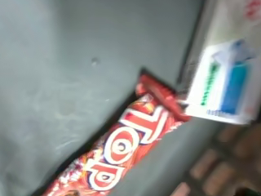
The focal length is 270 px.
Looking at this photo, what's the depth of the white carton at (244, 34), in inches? Roughly 8 in.
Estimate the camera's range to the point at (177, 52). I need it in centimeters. Roughly 22 cm.
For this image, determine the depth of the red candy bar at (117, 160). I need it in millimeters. Roughly 209 mm.
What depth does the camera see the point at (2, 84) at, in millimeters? Roughly 209 mm.
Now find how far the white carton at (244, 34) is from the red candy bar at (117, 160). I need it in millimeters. Roughly 128 mm.
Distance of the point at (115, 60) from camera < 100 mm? No.
